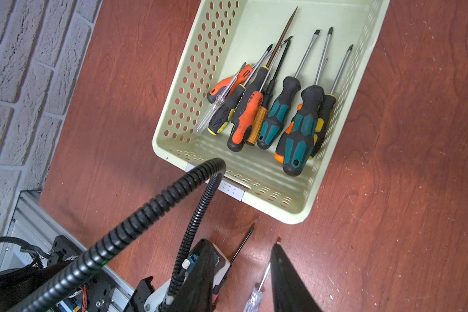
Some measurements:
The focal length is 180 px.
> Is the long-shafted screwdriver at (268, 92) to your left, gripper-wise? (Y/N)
N
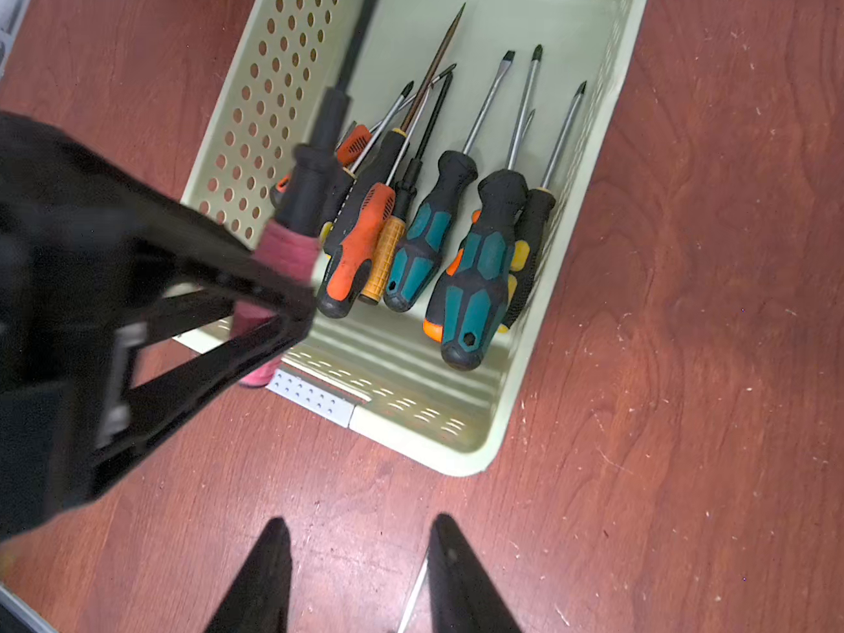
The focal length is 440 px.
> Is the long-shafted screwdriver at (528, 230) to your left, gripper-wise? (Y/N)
N
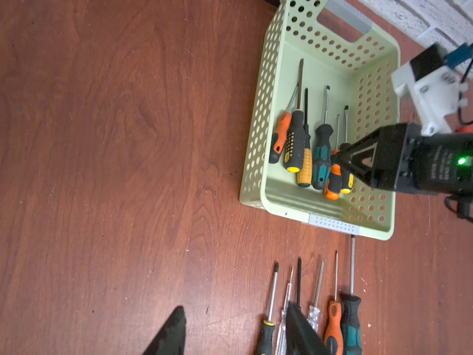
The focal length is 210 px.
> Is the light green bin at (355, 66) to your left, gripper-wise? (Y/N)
N
